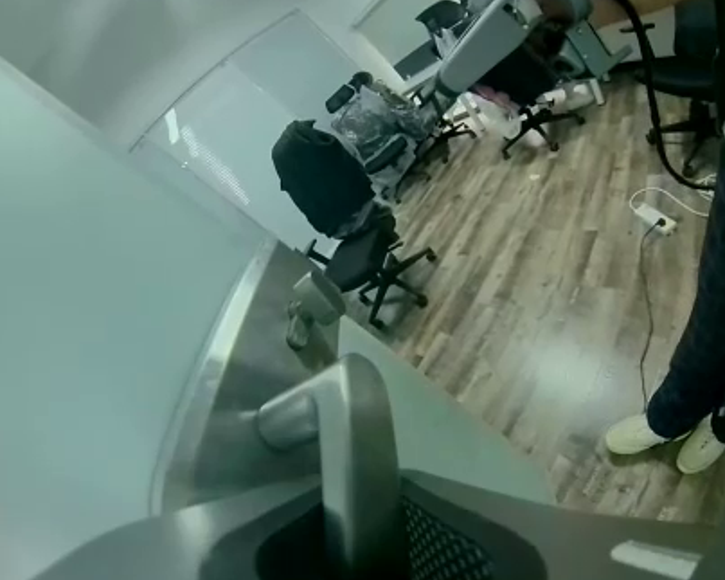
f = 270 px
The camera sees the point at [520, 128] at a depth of 1525 mm.
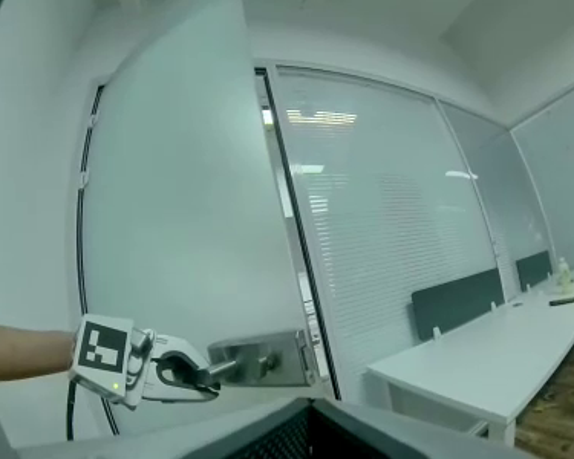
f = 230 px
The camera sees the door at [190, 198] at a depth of 884 mm.
